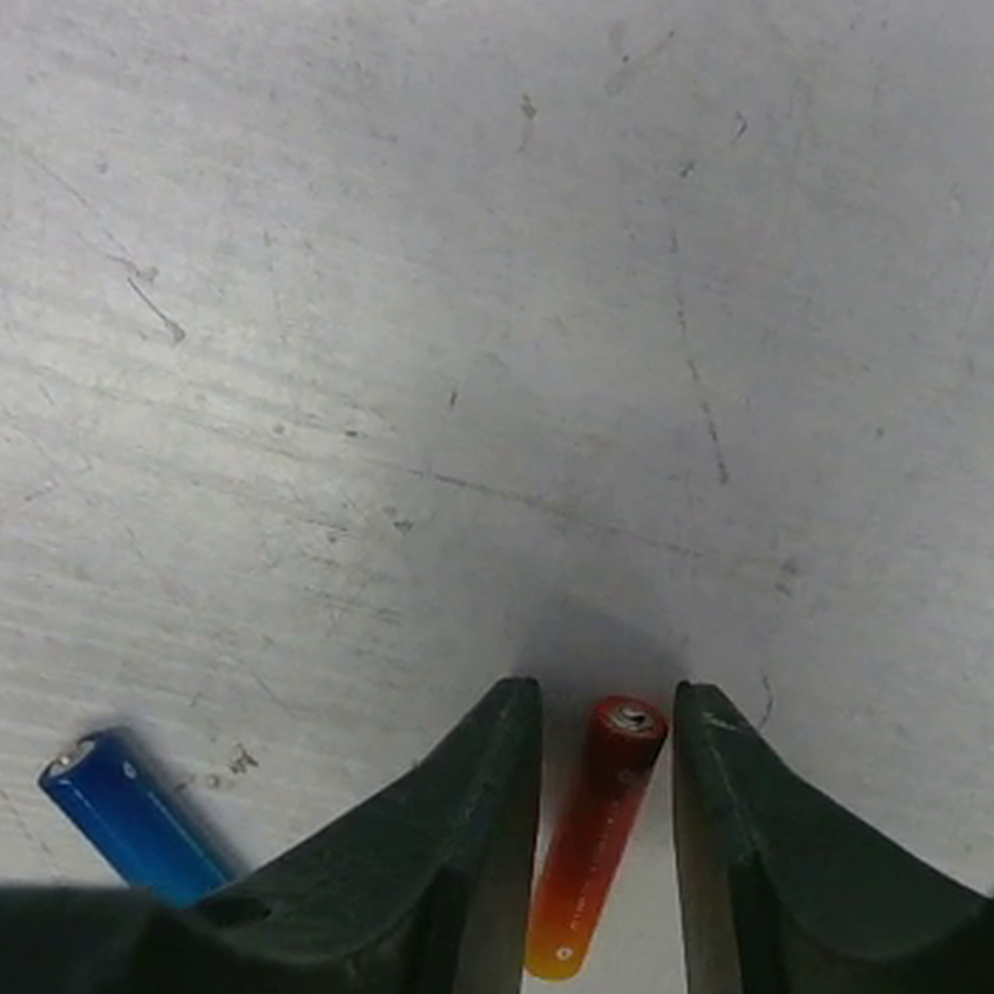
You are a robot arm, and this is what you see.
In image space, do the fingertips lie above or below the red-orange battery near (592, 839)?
Above.

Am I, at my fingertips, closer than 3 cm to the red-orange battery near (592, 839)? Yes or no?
Yes.

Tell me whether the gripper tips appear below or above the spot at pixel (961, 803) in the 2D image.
Above.

